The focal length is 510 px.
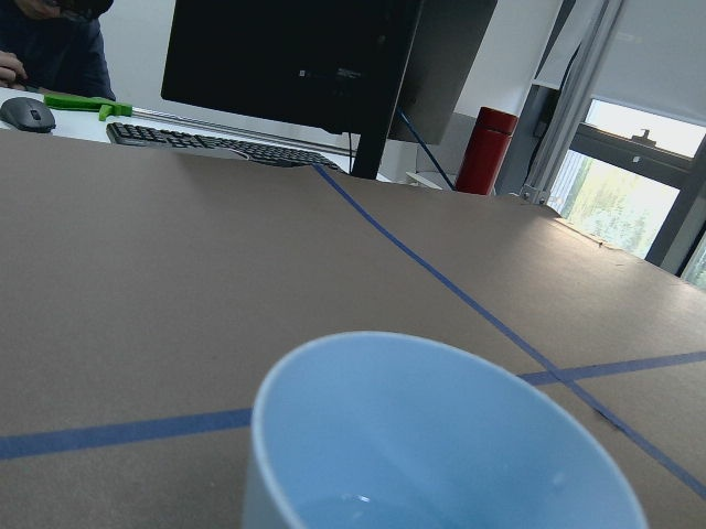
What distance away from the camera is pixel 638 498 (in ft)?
0.768

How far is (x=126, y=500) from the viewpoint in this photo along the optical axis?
0.540 ft

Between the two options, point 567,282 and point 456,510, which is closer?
point 456,510

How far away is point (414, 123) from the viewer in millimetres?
894

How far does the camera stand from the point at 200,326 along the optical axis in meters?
0.266

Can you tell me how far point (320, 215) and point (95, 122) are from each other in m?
0.671

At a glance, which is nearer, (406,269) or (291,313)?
(291,313)

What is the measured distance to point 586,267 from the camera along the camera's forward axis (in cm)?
56.7

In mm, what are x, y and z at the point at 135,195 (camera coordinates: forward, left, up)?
(408, 175, 54)

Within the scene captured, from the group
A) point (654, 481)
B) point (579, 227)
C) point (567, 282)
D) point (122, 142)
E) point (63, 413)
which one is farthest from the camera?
point (122, 142)

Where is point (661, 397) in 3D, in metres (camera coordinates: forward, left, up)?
(0.333, -0.202, -0.088)

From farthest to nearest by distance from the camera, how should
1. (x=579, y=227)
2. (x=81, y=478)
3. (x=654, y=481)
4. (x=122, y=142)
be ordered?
(x=122, y=142)
(x=579, y=227)
(x=654, y=481)
(x=81, y=478)

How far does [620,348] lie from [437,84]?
619 millimetres

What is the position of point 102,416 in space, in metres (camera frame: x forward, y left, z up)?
(0.194, 0.096, -0.059)

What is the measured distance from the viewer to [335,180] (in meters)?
0.617

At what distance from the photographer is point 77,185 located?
0.395 meters

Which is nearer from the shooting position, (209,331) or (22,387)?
(22,387)

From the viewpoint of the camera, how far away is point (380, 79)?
69.9cm

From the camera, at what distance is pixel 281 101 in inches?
27.90

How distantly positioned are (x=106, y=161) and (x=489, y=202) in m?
0.503

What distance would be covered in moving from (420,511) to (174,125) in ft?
3.415

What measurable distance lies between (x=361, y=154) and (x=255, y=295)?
18.38 inches

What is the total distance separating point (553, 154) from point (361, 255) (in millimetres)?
491
